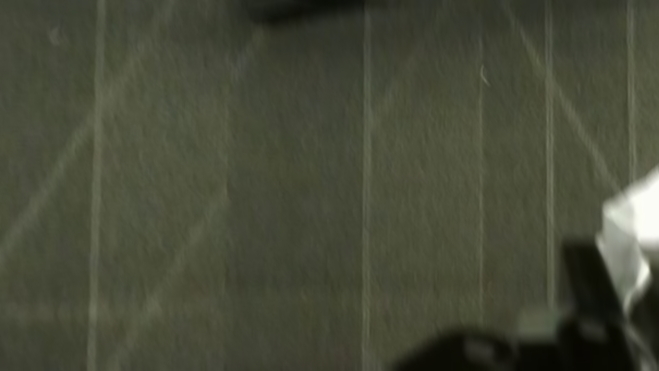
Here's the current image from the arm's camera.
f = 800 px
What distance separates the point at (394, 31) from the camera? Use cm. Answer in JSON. {"answer_cm": 97.9}
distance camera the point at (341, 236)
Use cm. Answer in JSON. {"answer_cm": 96.4}
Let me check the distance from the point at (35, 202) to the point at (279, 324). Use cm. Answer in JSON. {"answer_cm": 30.7}
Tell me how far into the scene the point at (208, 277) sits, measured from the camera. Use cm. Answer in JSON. {"answer_cm": 96.6}
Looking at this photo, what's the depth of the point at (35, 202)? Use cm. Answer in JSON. {"answer_cm": 97.9}
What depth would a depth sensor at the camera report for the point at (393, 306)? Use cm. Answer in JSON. {"answer_cm": 95.6}
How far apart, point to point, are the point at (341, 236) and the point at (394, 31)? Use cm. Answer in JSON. {"answer_cm": 25.8}
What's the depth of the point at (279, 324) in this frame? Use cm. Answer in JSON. {"answer_cm": 95.9}
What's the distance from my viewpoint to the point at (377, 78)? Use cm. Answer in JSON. {"answer_cm": 97.6}
